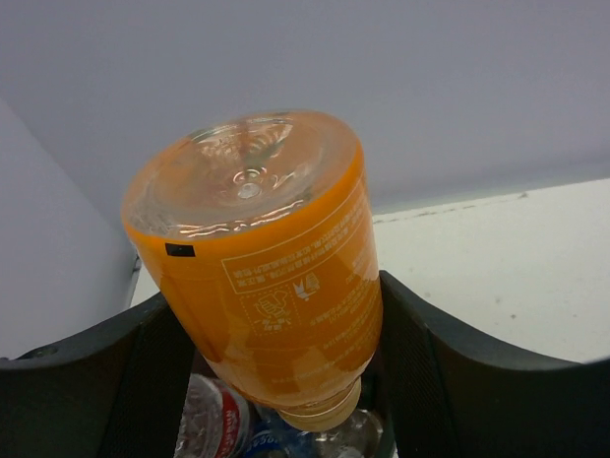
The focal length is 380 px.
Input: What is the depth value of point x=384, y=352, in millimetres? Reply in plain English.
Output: Point x=384, y=352 lies at roughly 137 mm from the camera.
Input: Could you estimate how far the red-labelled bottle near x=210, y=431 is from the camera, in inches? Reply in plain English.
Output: Relative to the camera, the red-labelled bottle near x=210, y=431 sits at a depth of 8.6 in.
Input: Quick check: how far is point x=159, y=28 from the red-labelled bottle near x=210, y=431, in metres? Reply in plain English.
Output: A straight line from point x=159, y=28 to the red-labelled bottle near x=210, y=431 would be 0.431 m long.
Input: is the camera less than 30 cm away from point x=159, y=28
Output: no
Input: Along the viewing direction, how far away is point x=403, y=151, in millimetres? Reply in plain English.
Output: Point x=403, y=151 appears at a camera distance of 583 mm.
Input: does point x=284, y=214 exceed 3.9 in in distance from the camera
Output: no
